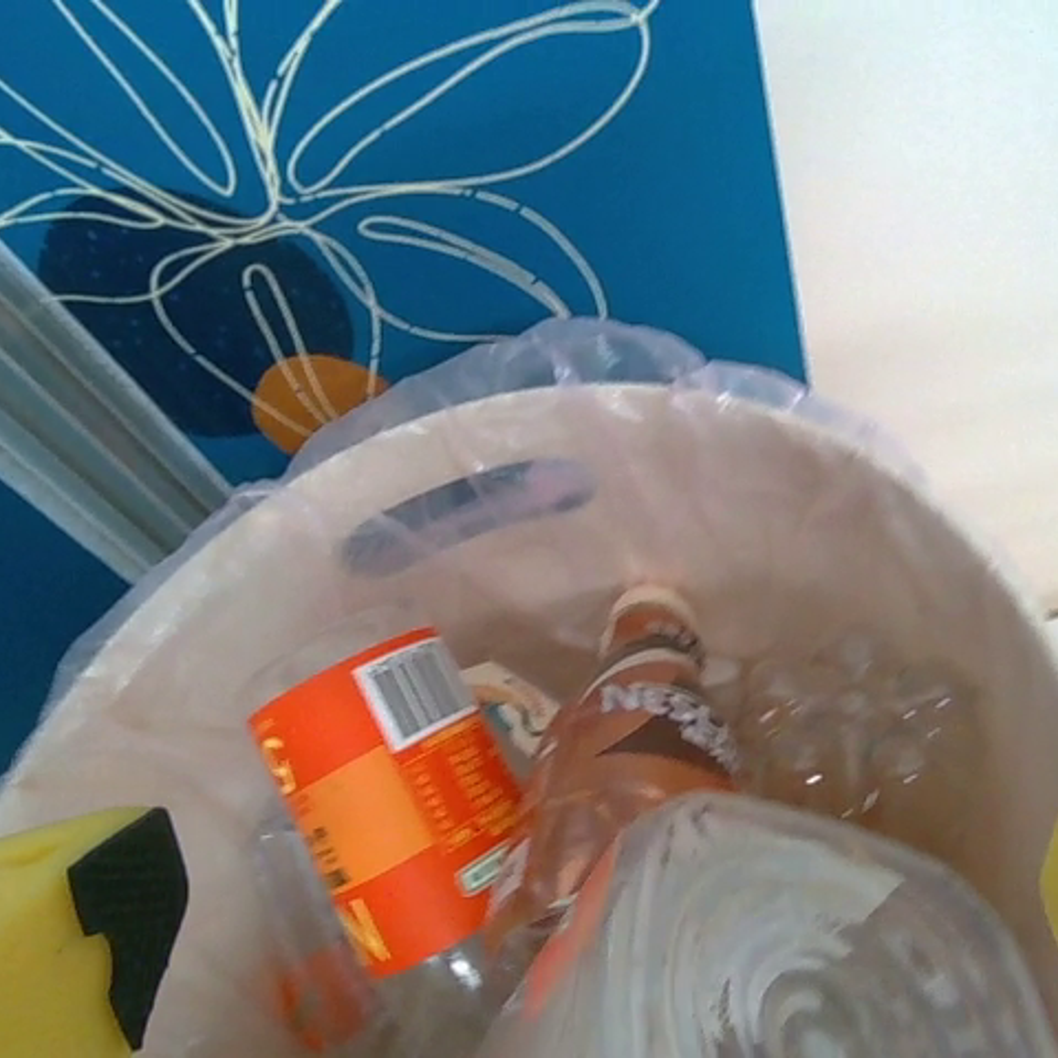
Input: What is the true length of the orange-label bottle near (382, 754), not its size in pixels (centimeters)? Leave out the unit.
Output: 7.3
Input: Taking depth into account, what's the distance between the orange-label bottle near (382, 754) and the bin near (503, 512) (centimeters)? Leave out the unit.
Output: 11.1
Input: Give your best guess for how wide the orange-label bottle near (382, 754) is. I need it in centimeters. Leave out the unit.
Output: 5.1
